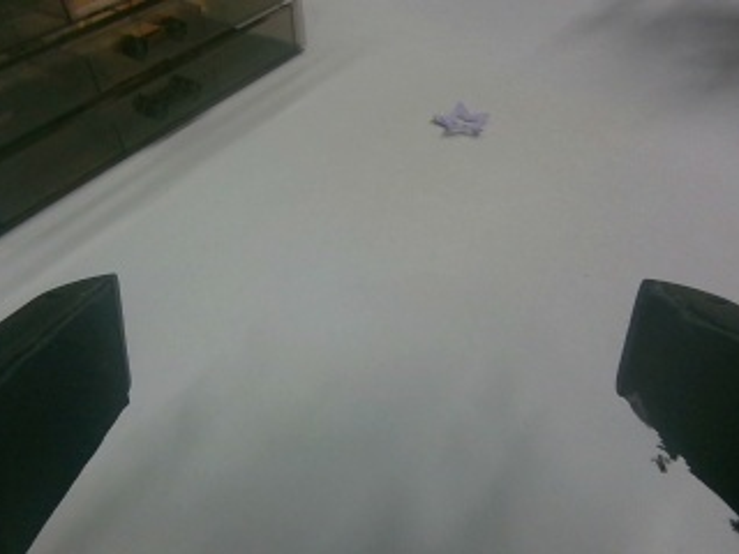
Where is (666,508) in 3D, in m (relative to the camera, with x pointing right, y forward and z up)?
(0.086, 0.153, -0.068)

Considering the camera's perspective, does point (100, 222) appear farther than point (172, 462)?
Yes

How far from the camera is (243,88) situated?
1.022 ft

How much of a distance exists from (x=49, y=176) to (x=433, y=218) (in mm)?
185

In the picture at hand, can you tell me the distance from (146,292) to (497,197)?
164mm

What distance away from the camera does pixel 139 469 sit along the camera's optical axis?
0.154 meters

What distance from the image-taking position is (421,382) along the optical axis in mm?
177

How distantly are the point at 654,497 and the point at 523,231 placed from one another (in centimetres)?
11.4

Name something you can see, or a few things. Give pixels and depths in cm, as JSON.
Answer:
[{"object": "star", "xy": [460, 118], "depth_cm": 28.8}]

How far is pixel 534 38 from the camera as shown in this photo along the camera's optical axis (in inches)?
14.00

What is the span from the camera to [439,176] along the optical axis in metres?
0.253

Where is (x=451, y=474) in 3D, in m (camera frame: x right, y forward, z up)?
(0.025, 0.157, -0.061)

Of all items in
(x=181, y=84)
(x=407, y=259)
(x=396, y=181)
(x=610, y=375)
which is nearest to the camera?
(x=610, y=375)

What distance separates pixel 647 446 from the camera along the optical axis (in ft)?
0.540

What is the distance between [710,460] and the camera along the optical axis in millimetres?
75

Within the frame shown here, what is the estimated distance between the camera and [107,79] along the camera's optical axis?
0.234 metres

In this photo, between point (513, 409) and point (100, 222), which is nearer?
point (513, 409)
